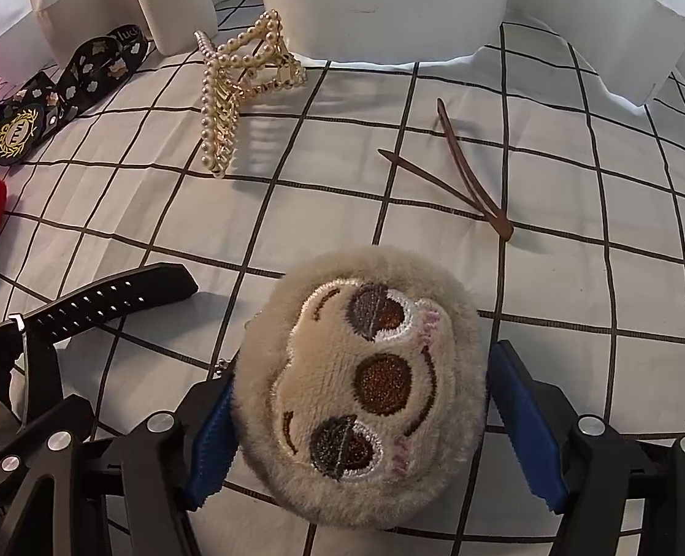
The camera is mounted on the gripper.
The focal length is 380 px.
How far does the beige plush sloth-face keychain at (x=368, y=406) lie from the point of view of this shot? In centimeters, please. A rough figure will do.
8
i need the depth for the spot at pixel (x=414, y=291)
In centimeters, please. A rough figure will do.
9
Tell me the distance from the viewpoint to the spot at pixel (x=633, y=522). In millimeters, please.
87
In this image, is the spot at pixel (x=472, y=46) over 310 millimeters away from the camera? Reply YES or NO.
NO
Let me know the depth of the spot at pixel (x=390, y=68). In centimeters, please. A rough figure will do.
17
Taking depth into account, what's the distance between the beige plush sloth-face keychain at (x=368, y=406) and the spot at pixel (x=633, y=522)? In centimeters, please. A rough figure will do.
12
